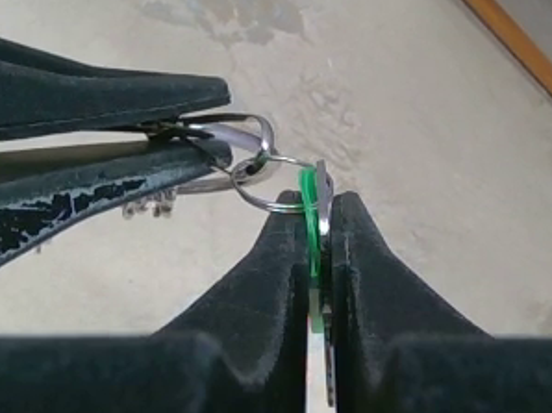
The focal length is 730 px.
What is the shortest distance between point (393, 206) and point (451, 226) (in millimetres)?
53

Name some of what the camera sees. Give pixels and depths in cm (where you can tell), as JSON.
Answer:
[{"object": "green-headed key", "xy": [312, 199], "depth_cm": 13.2}, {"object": "small keyring", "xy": [265, 187]}]

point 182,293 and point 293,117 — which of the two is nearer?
point 182,293

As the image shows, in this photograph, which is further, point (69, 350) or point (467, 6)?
point (467, 6)

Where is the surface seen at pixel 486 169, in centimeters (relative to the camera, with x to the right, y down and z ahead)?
(16.9, -3.0, 57.3)

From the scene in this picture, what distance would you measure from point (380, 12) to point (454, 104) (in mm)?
95

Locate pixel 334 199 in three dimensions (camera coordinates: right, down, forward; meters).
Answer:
(0.011, -0.002, 0.137)

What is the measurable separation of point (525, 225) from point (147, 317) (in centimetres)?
31.1

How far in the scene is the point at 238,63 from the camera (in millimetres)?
495

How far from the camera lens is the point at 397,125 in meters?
0.54

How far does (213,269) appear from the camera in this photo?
0.48 meters

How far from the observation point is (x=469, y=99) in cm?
57.2

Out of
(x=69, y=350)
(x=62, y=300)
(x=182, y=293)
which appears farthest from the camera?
(x=182, y=293)

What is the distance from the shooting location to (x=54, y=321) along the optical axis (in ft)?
1.44

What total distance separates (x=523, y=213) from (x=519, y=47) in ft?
0.45

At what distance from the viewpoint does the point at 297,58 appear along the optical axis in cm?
51.3

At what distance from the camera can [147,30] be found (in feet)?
1.55

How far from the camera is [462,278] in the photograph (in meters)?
0.56
